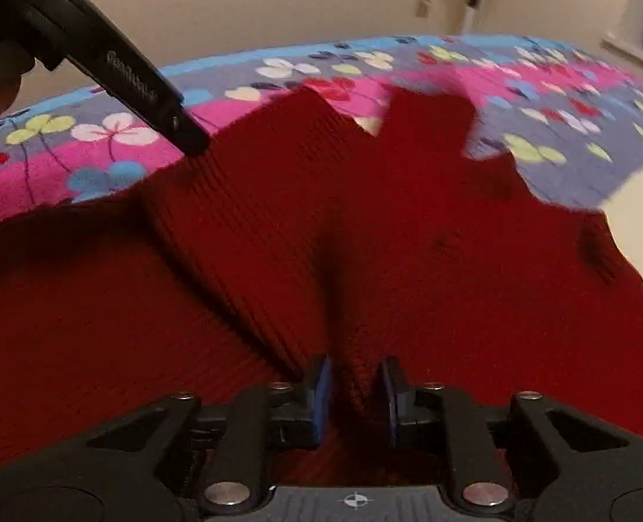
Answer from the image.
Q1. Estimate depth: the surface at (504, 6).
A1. 1.586 m.

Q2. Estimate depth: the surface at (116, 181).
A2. 0.294 m.

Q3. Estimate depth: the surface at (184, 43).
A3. 1.218 m.

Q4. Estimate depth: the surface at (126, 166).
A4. 0.309 m.

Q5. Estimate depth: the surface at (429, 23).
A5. 1.793 m.

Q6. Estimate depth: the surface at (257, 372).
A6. 0.167 m.

